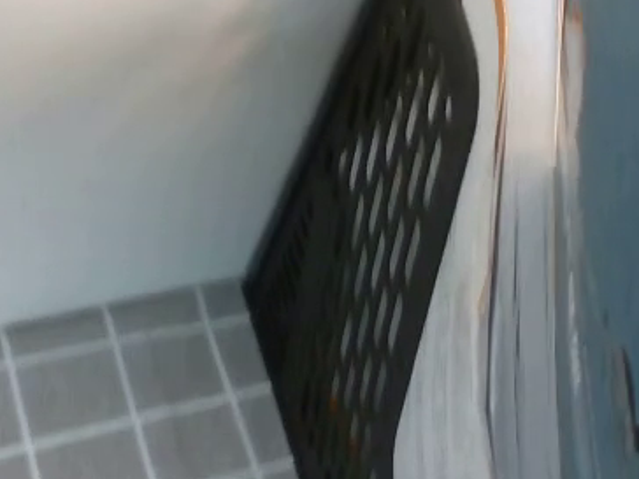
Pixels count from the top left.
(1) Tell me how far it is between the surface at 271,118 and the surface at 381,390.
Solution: Around 13.0 cm
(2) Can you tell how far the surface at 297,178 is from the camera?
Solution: Around 51.1 cm
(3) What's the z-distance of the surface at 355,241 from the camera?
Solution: Around 45.4 cm
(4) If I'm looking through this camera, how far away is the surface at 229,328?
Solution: Around 59.0 cm
